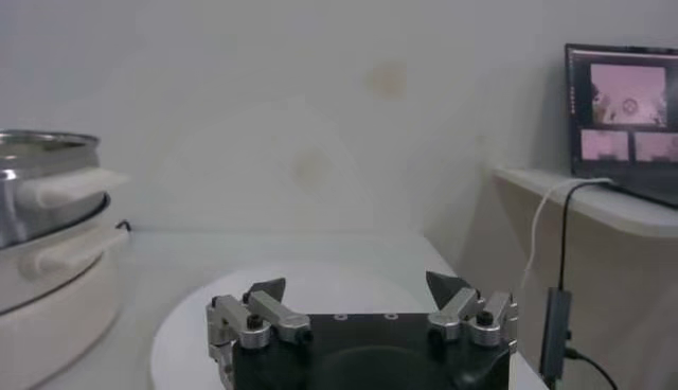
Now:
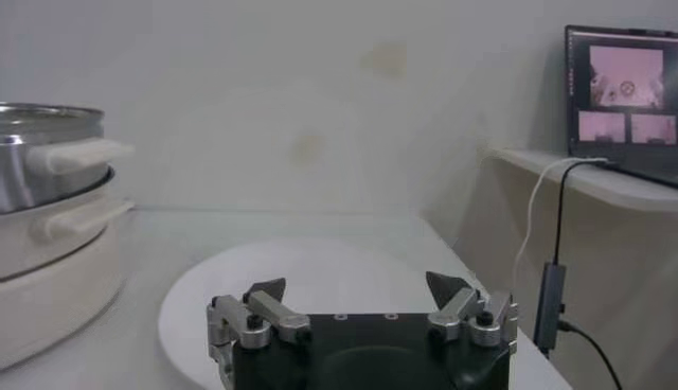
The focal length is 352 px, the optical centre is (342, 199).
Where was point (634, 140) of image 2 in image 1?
[638, 158]
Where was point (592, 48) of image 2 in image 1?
[593, 66]
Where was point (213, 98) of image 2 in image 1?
[213, 119]
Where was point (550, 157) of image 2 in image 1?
[553, 177]
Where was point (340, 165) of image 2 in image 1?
[340, 185]
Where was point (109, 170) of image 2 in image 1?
[105, 197]
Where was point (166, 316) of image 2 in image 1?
[160, 350]
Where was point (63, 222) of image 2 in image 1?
[53, 256]
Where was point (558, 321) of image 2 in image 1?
[565, 349]
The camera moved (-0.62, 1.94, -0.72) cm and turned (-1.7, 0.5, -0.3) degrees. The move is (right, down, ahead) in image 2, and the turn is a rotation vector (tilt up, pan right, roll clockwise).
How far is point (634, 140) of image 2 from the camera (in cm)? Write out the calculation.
In image 1: (638, 158)
Lens distortion: small
Corrected for the turn = (638, 158) rotated by (1.7, -0.5, 0.3) degrees = (634, 149)
Shift in y = 149 − 140 = 9 px, too small to triangulate
Depth by eye ≈ 69.5 cm
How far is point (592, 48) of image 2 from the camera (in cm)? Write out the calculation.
In image 1: (593, 66)
Lens distortion: small
Corrected for the turn = (593, 66) rotated by (1.7, -0.5, 0.3) degrees = (592, 56)
Shift in y = 56 − 48 = 8 px, too small to triangulate
Depth by eye ≈ 70.2 cm
